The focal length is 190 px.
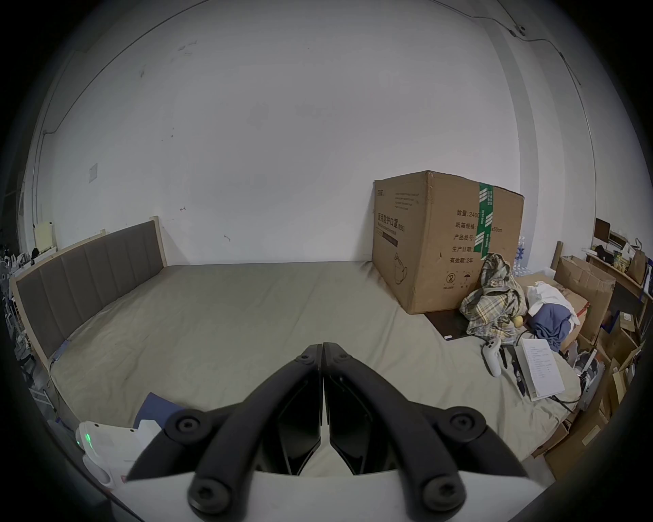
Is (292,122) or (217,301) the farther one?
(292,122)

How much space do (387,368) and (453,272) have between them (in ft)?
1.36

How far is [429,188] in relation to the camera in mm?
506

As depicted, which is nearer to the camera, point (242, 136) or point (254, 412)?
point (254, 412)

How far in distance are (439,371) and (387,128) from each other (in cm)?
121.7

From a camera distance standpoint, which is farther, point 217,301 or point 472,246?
point 217,301

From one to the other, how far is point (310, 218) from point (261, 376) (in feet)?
2.96

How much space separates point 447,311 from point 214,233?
1.34 meters

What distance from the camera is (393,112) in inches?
35.65

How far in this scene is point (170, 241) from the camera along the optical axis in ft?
3.63

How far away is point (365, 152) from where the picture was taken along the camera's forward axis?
1001mm

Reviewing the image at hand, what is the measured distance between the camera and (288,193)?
1.07 m

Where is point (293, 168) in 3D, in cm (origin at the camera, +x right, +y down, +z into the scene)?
(-19.2, -53.6, 101.9)

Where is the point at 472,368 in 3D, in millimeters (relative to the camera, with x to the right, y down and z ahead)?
(397, 291, 375)

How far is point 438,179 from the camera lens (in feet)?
1.62

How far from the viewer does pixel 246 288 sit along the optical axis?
84.0cm

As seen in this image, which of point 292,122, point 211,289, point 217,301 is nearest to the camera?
point 217,301

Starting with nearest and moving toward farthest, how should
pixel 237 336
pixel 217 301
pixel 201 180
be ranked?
1. pixel 237 336
2. pixel 217 301
3. pixel 201 180

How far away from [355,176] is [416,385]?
1045 mm

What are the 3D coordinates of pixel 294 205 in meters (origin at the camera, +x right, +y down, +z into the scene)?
(-0.187, -0.331, 1.092)

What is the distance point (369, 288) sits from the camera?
84.3 centimetres

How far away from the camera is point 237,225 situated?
110.9 cm

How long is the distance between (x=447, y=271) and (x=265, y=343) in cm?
64.0
